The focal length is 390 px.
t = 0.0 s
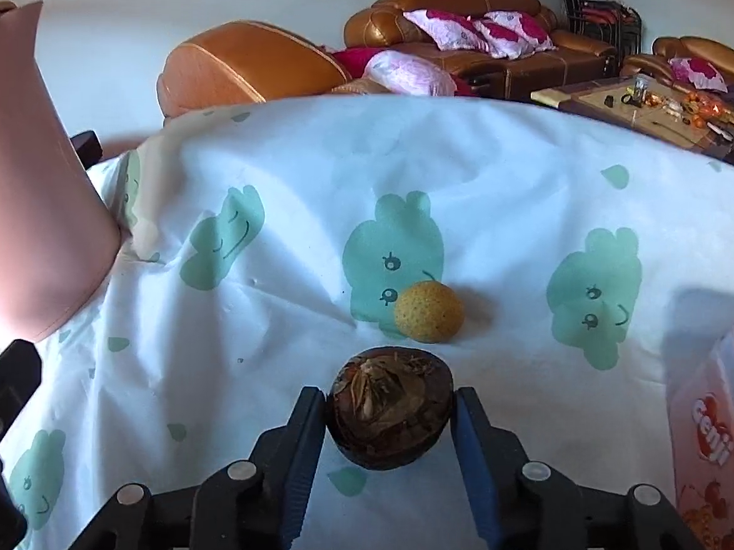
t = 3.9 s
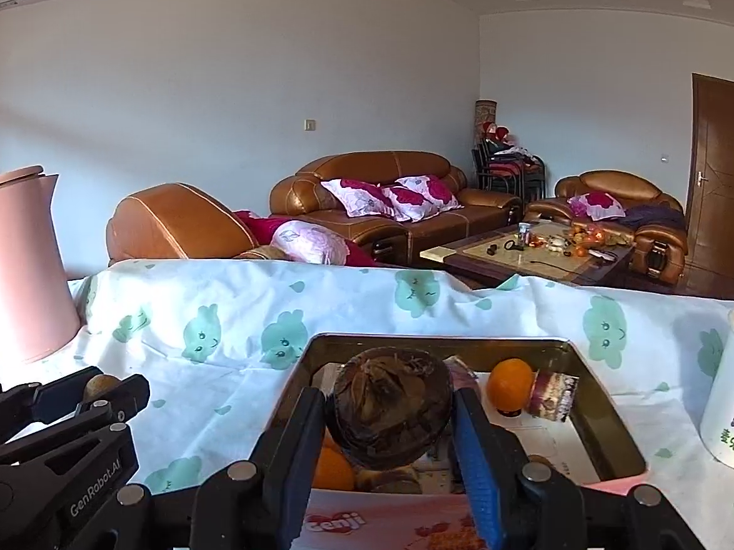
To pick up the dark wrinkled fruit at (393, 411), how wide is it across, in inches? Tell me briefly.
Approximately 1.4 inches.
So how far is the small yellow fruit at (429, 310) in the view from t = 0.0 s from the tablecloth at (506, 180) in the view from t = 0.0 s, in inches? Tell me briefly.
roughly 2.7 inches
